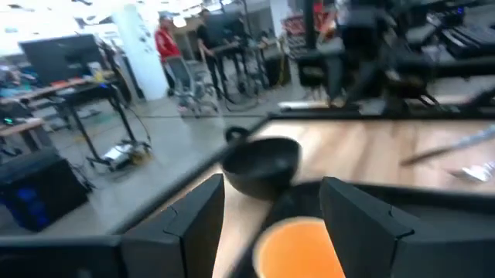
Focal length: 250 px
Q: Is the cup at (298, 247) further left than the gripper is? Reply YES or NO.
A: NO
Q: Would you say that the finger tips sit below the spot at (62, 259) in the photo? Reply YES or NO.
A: NO.
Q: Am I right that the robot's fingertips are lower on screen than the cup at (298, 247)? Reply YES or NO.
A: NO.
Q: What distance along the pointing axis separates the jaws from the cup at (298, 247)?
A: 11.8 cm along the approach axis.
